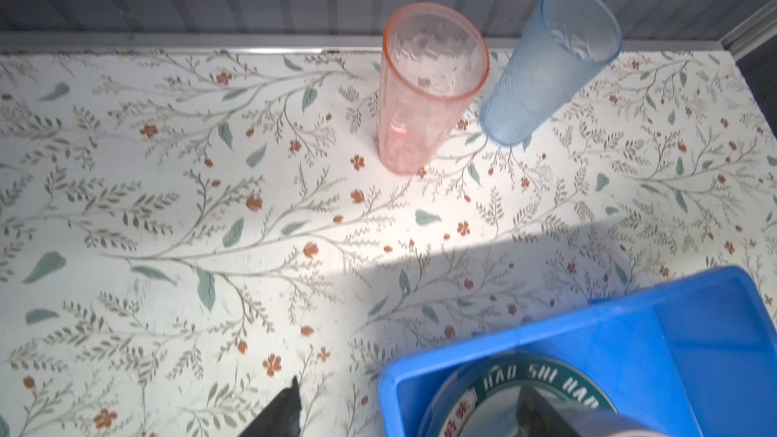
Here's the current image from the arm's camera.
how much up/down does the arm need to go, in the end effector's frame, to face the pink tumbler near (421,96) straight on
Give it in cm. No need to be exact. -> That's 8 cm up, gripper frame.
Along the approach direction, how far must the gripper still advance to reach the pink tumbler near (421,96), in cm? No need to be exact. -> Roughly 17 cm.
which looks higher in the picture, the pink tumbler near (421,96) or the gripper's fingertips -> The pink tumbler near (421,96) is higher in the picture.
